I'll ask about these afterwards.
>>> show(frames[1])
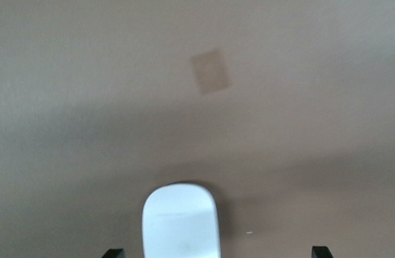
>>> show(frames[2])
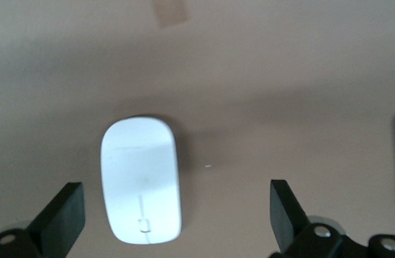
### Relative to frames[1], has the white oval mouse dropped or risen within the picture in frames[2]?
risen

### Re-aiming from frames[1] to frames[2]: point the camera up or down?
down

